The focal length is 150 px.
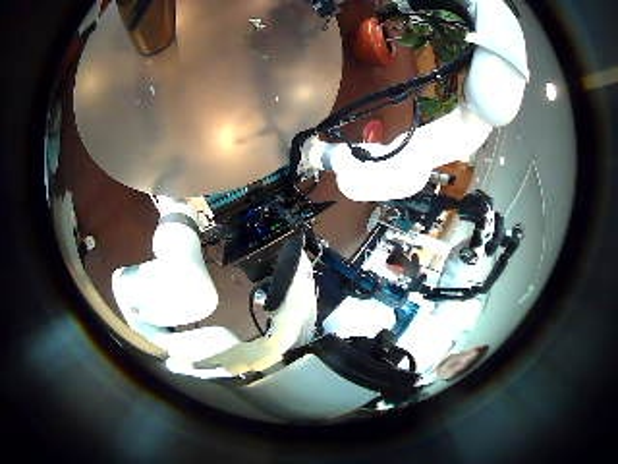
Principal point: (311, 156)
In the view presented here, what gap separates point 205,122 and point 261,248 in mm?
302

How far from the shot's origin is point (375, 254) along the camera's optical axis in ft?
8.80

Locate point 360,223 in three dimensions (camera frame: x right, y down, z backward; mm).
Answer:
(953, 1302, -2632)

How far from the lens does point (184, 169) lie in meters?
0.25

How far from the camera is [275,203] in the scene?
35.8cm

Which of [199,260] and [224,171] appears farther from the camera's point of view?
[224,171]

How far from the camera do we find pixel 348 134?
1.89m

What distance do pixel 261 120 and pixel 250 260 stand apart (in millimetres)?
518

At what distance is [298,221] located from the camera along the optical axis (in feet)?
0.96

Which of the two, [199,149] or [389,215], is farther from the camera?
[389,215]

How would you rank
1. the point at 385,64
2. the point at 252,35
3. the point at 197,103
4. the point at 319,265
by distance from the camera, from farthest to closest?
1. the point at 385,64
2. the point at 319,265
3. the point at 252,35
4. the point at 197,103

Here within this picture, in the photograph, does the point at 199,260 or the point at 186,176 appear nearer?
the point at 199,260

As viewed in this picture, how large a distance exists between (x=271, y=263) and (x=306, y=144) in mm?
542

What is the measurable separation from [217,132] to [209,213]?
230 millimetres

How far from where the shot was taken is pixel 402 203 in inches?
81.49

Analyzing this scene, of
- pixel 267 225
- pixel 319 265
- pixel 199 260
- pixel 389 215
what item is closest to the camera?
pixel 199 260

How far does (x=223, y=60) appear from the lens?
0.871 ft

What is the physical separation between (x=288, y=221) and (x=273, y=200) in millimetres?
103

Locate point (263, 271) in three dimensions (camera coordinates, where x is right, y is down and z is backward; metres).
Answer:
(-0.208, 0.499, -0.513)

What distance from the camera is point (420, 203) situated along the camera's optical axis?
1888mm

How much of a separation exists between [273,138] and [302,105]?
0.452 feet

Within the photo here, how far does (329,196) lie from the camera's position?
182.8cm

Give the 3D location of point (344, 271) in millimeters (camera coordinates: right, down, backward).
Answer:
(159, 547, -573)
